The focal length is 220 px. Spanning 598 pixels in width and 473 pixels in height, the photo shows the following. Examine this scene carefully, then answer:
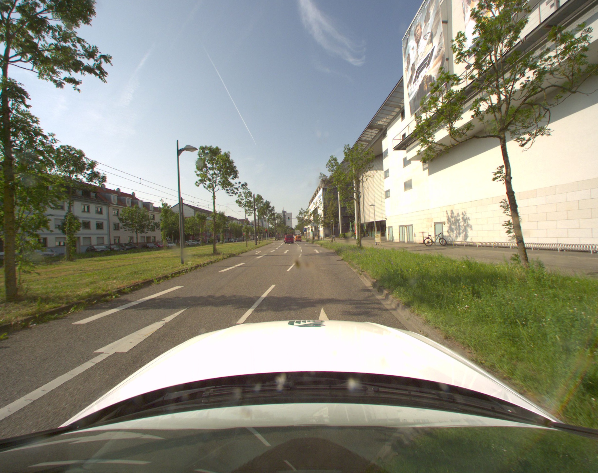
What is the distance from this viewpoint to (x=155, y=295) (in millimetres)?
5809

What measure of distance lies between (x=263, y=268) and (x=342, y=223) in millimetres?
69594

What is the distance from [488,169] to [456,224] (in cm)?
499

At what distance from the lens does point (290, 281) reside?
284 inches

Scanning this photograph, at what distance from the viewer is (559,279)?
5.02 metres

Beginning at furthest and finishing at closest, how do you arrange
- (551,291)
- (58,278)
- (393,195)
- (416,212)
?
(393,195)
(416,212)
(58,278)
(551,291)

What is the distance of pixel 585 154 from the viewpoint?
35.3ft

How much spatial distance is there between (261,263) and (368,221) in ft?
142

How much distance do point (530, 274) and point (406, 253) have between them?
6.03 meters

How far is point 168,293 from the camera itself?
243 inches

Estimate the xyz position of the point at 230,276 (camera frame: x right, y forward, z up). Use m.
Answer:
(-2.72, 8.39, -1.52)

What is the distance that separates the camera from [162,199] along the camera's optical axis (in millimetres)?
30567

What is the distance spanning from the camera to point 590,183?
10628mm

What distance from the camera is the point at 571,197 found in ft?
37.4

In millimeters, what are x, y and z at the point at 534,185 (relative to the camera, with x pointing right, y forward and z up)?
(13514, 13082, 2843)

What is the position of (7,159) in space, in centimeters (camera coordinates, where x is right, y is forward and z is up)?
(-679, 514, 172)

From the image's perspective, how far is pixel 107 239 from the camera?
4627 centimetres

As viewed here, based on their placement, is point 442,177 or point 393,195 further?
point 393,195

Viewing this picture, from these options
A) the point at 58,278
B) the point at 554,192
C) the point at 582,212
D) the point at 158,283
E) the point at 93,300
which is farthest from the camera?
the point at 554,192

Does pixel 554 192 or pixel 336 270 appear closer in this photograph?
pixel 336 270

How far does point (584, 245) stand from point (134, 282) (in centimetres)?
1900

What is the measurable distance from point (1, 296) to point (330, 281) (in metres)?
7.93
